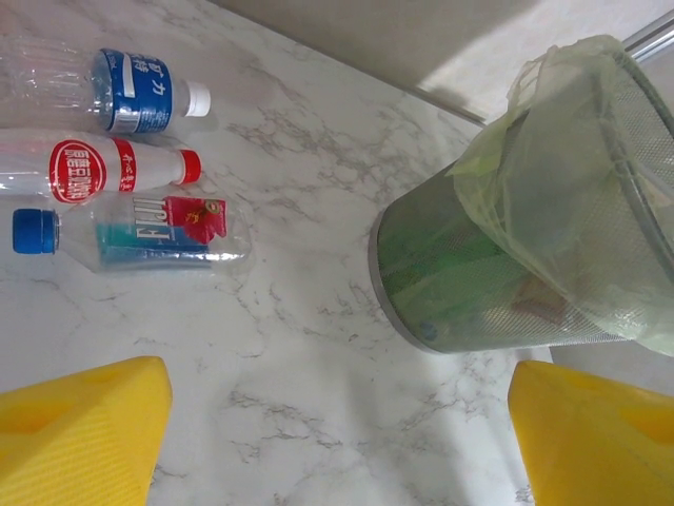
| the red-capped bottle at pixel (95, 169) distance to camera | 11.6 in |
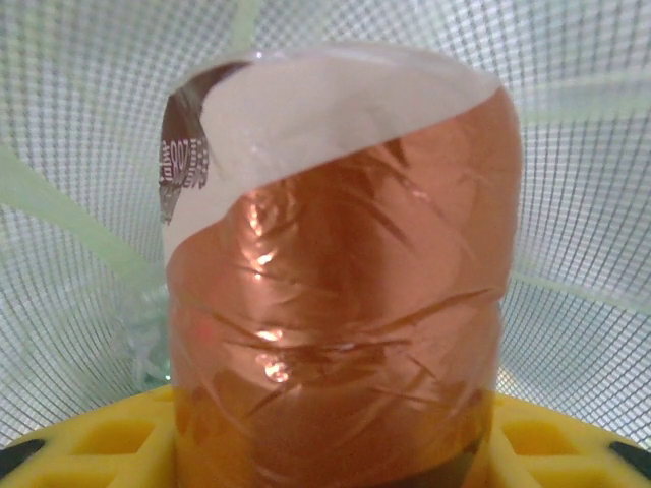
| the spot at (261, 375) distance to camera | 2.4 in |
